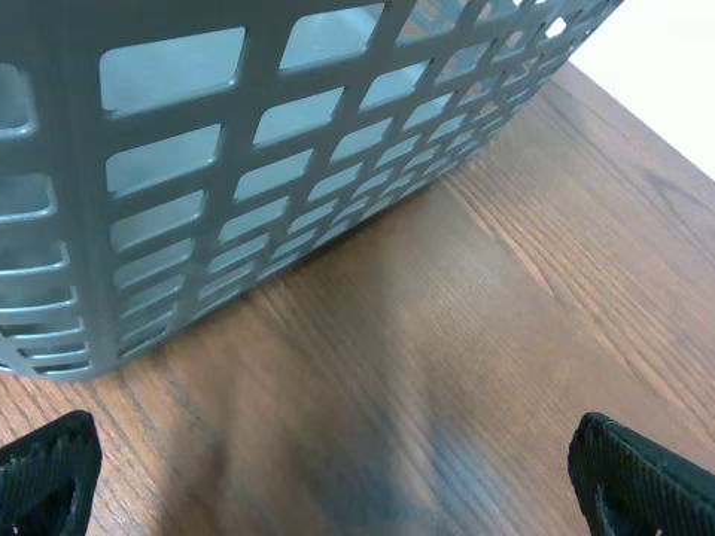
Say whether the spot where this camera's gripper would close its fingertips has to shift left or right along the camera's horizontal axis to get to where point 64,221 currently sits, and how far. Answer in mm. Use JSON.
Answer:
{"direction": "left", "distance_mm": 51}

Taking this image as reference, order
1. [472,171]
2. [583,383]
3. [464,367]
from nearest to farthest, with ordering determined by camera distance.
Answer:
1. [464,367]
2. [583,383]
3. [472,171]

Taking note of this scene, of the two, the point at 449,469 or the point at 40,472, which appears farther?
the point at 449,469

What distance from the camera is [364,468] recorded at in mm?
243

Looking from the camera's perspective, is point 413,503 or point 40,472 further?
point 413,503

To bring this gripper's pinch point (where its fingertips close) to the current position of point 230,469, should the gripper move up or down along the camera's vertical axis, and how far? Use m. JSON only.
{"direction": "down", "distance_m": 0.059}

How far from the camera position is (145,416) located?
0.218m

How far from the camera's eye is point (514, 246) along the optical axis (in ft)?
1.223

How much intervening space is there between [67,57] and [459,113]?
17.7 cm

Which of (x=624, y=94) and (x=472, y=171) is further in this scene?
(x=624, y=94)

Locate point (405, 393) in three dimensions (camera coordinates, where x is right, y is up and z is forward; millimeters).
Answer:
(27, -71, 273)

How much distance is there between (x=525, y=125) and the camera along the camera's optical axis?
47.5 cm

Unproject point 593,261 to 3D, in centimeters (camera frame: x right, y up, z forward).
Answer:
(19.1, 0.5, 39.8)

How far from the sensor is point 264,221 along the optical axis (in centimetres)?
16.6

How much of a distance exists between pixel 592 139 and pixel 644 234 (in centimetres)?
12.1

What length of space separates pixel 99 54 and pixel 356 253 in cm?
25.2

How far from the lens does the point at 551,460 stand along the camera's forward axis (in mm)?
284

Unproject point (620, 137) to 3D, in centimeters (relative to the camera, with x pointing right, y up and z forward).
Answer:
(28.4, 14.1, 53.3)

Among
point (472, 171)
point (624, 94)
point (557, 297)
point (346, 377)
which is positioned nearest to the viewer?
point (346, 377)

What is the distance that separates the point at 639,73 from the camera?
1.866ft

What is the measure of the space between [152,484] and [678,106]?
2.095 feet

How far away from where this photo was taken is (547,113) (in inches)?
19.85

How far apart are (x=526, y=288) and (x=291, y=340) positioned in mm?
182

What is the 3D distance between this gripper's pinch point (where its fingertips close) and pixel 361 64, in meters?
0.086

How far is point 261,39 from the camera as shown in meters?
0.085

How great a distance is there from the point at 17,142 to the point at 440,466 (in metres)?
0.245

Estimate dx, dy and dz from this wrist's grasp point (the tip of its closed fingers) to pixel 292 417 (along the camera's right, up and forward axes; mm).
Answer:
(-28, -42, 148)
